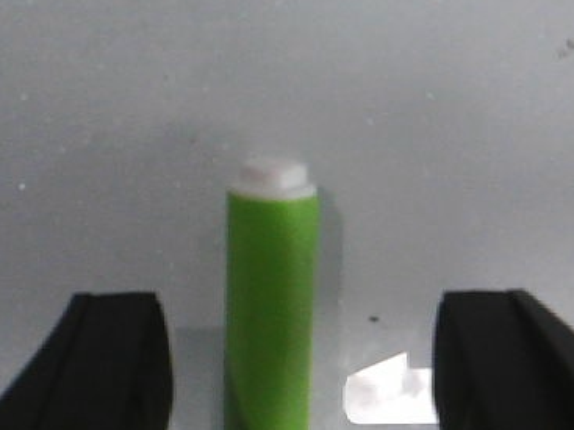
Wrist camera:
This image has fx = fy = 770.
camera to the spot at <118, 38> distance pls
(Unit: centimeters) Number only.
13.8
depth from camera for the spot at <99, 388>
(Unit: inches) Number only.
3.6
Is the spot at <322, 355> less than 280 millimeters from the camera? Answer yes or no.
yes
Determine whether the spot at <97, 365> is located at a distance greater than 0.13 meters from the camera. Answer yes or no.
no
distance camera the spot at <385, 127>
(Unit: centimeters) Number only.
14.1
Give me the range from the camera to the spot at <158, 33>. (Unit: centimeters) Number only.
13.8
